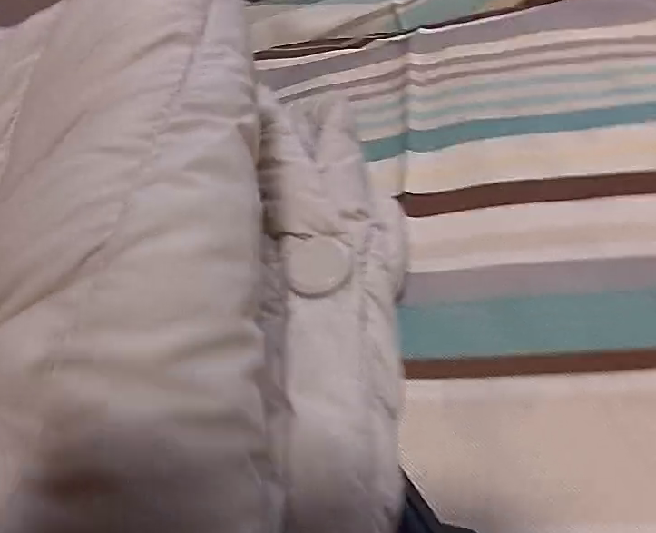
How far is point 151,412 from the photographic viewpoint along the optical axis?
73mm

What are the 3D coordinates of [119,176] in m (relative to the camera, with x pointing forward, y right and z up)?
(0.088, -0.034, 0.016)

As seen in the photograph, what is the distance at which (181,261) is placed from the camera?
3.29 inches

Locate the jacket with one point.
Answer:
[73, 287]

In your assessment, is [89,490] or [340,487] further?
[340,487]

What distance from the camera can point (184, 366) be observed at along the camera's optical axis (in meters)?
0.08

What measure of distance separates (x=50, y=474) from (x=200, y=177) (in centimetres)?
5.3

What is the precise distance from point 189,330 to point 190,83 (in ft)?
0.16

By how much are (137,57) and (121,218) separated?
0.04 m

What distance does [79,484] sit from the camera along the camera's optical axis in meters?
0.07

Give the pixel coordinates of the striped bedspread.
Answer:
(653,287)

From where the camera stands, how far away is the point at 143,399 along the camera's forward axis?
0.07m

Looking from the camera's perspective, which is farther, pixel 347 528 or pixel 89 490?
pixel 347 528

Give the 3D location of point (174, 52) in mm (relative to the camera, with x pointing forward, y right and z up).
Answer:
(102, -28, 43)

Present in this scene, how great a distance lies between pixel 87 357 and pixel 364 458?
2.01 inches

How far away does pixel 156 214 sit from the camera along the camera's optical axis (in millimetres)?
86

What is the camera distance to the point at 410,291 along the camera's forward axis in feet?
0.55

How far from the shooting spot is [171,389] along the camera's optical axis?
2.95 inches
